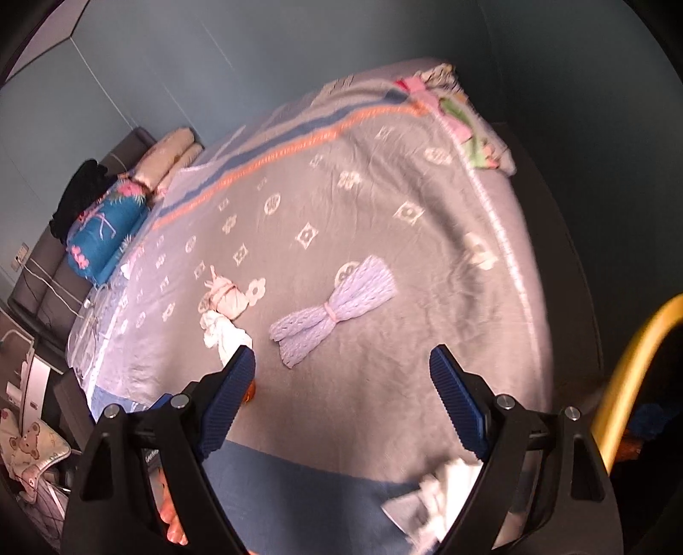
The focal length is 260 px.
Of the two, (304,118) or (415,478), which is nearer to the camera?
(415,478)

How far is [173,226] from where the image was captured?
735mm

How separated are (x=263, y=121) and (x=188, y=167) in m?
0.730

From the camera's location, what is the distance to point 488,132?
0.405 m

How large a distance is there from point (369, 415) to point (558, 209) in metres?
1.015

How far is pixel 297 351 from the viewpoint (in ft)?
0.909

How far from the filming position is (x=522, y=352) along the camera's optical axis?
0.620ft

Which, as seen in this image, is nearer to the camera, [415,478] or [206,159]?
[415,478]

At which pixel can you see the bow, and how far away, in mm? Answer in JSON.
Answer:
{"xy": [333, 314], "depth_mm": 276}

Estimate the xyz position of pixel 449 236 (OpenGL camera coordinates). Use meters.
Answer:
(0.122, 0.047, -0.285)

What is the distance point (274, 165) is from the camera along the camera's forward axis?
596mm

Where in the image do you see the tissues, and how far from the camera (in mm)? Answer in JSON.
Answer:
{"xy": [226, 335], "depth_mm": 326}

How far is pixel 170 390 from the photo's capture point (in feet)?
1.145

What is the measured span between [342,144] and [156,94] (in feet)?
6.630

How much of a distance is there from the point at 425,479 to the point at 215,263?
19.96 inches

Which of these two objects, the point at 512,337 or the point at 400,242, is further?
the point at 400,242

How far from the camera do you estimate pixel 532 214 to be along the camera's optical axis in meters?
0.775

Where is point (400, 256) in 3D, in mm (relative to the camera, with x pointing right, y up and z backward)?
(68, 24, -306)

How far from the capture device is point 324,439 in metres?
0.218
